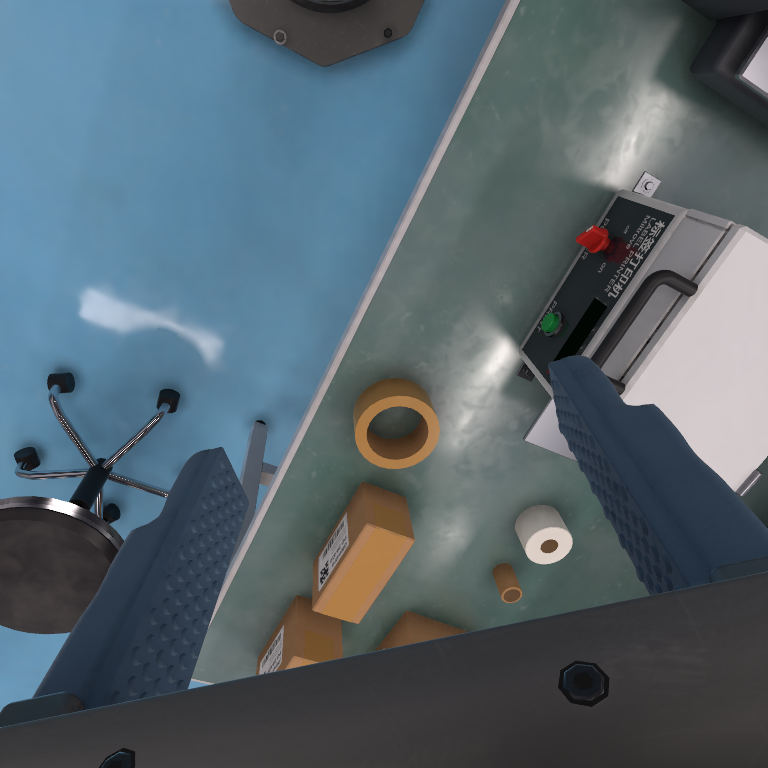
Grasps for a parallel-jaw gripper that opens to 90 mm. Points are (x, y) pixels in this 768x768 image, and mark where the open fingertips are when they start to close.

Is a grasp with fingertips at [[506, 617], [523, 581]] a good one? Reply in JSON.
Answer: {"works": false, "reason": "slips"}

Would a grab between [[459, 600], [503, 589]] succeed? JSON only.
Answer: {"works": false, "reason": "finger_hits_object"}

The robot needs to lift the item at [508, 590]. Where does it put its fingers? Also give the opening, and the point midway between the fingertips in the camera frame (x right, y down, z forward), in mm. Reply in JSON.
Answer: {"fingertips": [[489, 584], [522, 573]], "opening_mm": 52, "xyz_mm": [183, 294, 870]}

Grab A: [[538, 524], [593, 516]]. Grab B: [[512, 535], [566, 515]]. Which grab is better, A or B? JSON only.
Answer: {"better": "B", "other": "finger_hits_object"}

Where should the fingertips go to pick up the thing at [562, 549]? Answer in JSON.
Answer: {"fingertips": [[513, 543], [570, 518]]}

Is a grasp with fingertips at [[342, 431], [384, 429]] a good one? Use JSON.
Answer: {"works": true}

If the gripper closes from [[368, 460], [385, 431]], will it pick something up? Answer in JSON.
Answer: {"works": true}

